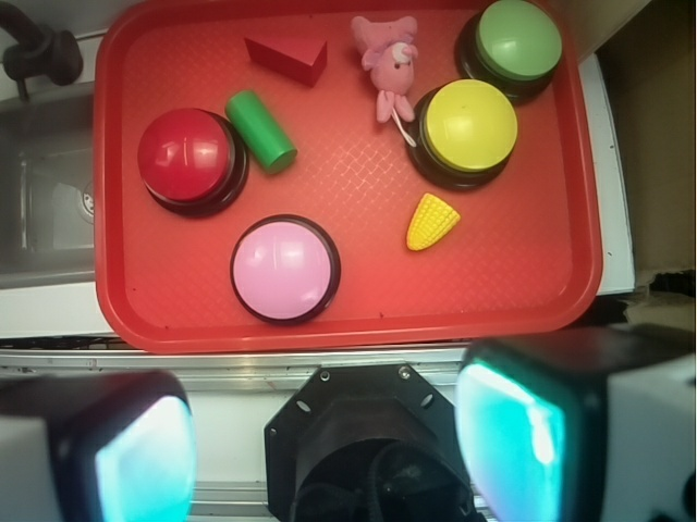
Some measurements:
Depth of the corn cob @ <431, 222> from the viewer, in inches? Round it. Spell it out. Eleven inches
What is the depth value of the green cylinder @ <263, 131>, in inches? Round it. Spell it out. Ten inches
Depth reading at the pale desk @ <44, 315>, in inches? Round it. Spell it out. Eleven inches
